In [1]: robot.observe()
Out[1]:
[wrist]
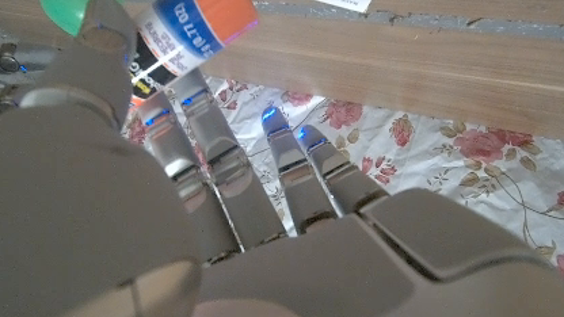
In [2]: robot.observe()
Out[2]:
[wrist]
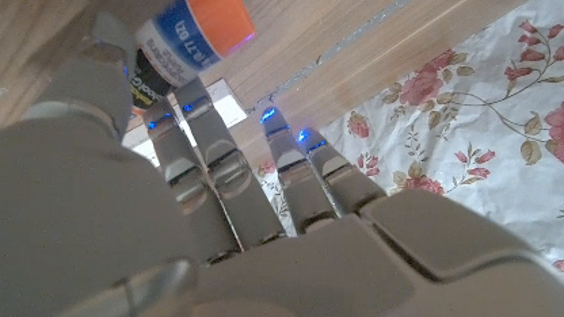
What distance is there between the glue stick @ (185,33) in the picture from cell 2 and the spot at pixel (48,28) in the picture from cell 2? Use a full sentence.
Measured point to point, the glue stick @ (185,33) in the picture from cell 2 and the spot at pixel (48,28) in the picture from cell 2 are 7.3 cm apart.
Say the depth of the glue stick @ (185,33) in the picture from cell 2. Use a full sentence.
The glue stick @ (185,33) in the picture from cell 2 is at a depth of 11.1 cm.
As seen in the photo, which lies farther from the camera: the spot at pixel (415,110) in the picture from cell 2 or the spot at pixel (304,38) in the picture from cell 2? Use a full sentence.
Of the spot at pixel (415,110) in the picture from cell 2 and the spot at pixel (304,38) in the picture from cell 2, the one with the larger depth is the spot at pixel (415,110) in the picture from cell 2.
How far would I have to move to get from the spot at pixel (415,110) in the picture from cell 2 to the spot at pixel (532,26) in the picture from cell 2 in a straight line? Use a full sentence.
The distance from the spot at pixel (415,110) in the picture from cell 2 to the spot at pixel (532,26) in the picture from cell 2 is 17.3 cm.
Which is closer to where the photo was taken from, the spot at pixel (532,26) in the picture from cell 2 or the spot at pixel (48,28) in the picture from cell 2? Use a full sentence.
The nearer to the camera, of the spot at pixel (532,26) in the picture from cell 2 and the spot at pixel (48,28) in the picture from cell 2, is the spot at pixel (48,28) in the picture from cell 2.
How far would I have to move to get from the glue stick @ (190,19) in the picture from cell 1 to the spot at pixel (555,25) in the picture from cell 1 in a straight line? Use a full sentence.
Going straight from the glue stick @ (190,19) in the picture from cell 1 to the spot at pixel (555,25) in the picture from cell 1 covers 25.8 cm.
